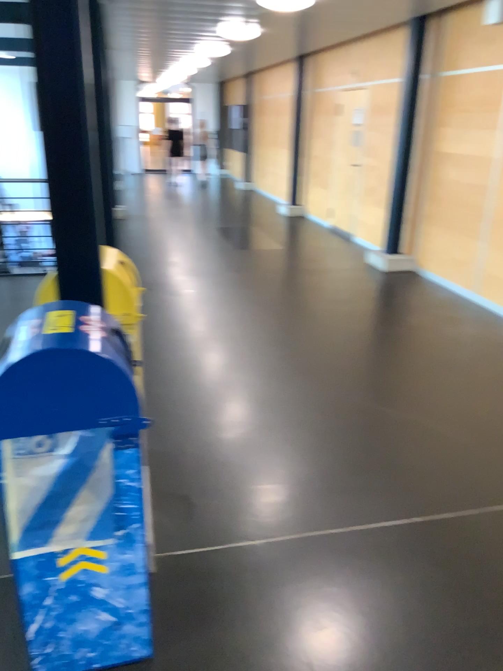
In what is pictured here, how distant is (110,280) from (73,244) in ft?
0.55

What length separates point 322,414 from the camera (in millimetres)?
3240

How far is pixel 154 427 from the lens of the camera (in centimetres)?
300

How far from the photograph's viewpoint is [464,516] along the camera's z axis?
2.41 meters

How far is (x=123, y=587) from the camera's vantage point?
5.30ft

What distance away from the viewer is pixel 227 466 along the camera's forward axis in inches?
107

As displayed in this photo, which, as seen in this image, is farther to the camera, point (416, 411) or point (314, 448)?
point (416, 411)

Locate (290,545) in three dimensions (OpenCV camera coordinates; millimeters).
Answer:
(162, 869, 2219)

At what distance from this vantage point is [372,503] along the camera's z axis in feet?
8.14

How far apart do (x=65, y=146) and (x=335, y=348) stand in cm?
280

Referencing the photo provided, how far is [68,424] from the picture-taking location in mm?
1396

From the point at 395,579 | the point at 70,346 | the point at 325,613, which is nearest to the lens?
the point at 70,346

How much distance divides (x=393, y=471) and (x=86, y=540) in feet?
5.42

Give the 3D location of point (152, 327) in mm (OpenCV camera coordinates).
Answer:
(-787, -4, 4422)

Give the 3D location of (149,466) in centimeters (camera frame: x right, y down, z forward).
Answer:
(-48, 65, 261)

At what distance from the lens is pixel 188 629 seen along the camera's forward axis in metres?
1.83

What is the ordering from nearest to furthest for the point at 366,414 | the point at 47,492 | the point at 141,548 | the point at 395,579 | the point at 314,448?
the point at 47,492, the point at 141,548, the point at 395,579, the point at 314,448, the point at 366,414

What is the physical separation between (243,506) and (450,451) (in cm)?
117

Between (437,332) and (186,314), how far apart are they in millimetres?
2089

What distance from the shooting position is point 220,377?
366 centimetres

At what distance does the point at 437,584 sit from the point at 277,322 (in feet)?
9.20

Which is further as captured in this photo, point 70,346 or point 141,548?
point 141,548
